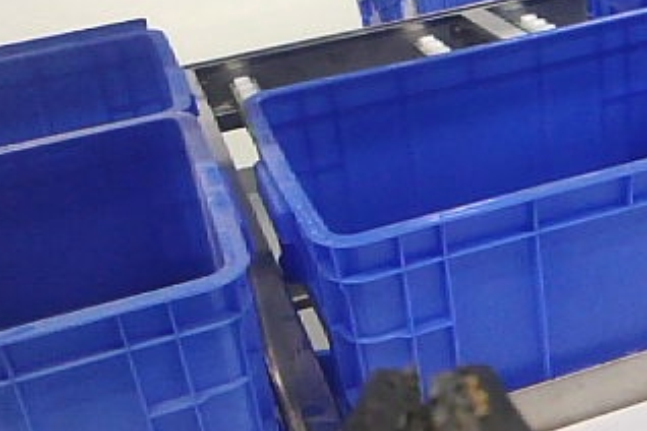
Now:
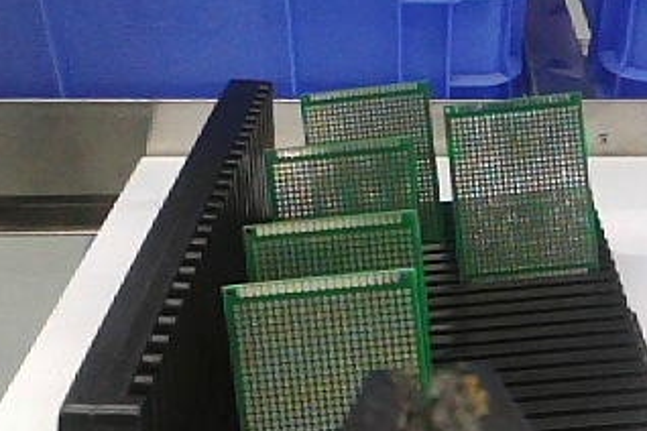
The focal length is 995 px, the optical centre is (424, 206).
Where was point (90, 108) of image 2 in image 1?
out of view
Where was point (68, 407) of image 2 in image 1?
out of view
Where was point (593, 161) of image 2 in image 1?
out of view
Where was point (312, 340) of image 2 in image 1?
out of view
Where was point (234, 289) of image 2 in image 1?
out of view
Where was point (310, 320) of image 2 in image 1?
out of view
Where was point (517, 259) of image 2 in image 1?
out of view
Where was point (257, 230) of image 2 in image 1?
out of view
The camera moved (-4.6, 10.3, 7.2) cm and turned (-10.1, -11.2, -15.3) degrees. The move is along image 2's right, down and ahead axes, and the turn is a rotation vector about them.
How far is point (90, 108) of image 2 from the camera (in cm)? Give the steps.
Match in image 1: out of view, so can't triangulate
Estimated depth: about 59.6 cm
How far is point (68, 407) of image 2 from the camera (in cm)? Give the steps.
Match in image 1: out of view, so can't triangulate
Estimated depth: about 24.9 cm
